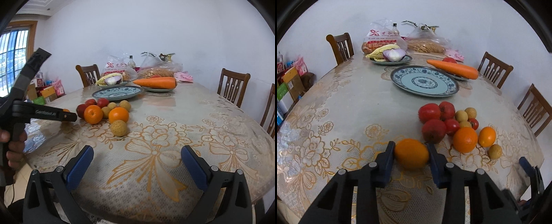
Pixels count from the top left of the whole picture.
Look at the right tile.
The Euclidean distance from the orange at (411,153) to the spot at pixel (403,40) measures 66 cm.
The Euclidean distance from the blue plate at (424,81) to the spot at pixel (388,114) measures 15 cm.
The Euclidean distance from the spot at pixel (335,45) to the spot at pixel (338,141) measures 75 cm.
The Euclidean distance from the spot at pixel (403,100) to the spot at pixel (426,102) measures 4 cm.
